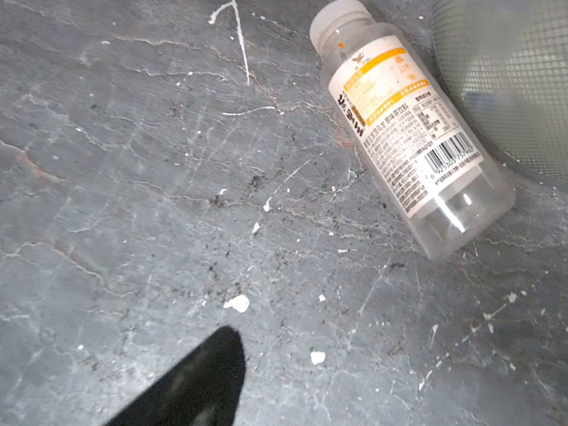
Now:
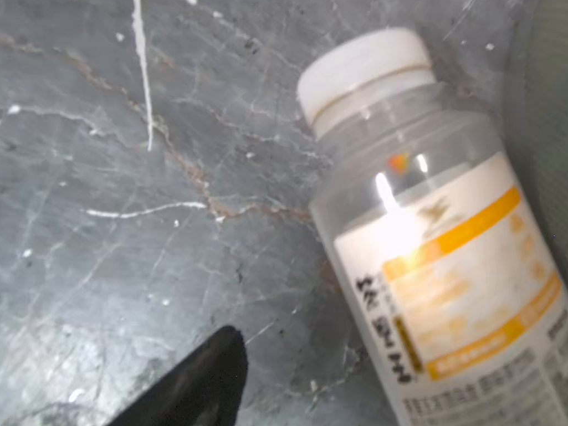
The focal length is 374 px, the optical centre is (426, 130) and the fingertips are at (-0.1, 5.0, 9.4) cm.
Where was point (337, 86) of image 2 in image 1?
[323, 23]
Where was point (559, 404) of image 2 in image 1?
[421, 123]
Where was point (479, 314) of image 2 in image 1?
[381, 94]
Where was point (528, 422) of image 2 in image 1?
[407, 131]
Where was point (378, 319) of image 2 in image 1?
[347, 111]
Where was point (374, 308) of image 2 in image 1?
[345, 107]
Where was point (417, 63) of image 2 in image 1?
[356, 10]
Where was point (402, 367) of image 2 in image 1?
[359, 127]
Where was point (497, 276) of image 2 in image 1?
[388, 78]
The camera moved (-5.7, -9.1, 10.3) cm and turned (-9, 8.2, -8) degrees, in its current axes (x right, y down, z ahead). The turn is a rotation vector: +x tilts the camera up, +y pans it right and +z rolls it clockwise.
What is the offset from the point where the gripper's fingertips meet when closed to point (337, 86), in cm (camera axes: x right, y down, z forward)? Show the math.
Same point in image 1: (323, 23)
Lens distortion: small, but non-square pixels can throw off triangulation
Estimated depth ≈ 9.3 cm
Right of the camera = (x − centre x) × depth ÷ focal length = (337 − 426) × 9.3 ÷ 374 = -2.2 cm
Down from the camera = (y − centre y) × depth ÷ focal length = (86 − 130) × 9.3 ÷ 374 = -1.1 cm
Offset = (right, down, depth) − fingertips = (-2.2, -1.1, 9.3) − (-0.1, 5.0, 9.4) = (-2.1, -6.1, -0.1) cm
Would closing now pinch that exact spot? no
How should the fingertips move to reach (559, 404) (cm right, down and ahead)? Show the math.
Same point in image 1: (421, 123)
Lens distortion: small
Without the rotation = (421, 123) rotated by (9, -8.2, 8) degrees = (372, 59)
Parallax in y = 59 − 404 = -345 px
Pixels from centre = 59 − 130 = -71 px
Depth = (focal length × move down − pixels from centre × move ahead) ÷ parallax = (374 × (-9.1) − (-71) × 10.3) ÷ (-345) = (-3403.4 − (-731.3)) ÷ (-345) = -2672.1 ÷ (-345) = 7.7 cm
Right of the camera ≈ 2.8 cm
Down from the camera ≈ 5.3 cm
Offset = (right, down, depth) − fingertips = (2.8, 5.3, 7.7) − (-0.1, 5.0, 9.4) = (2.9, 0.3, -1.7) cm
Would closing now pinch that exact spot? maybe
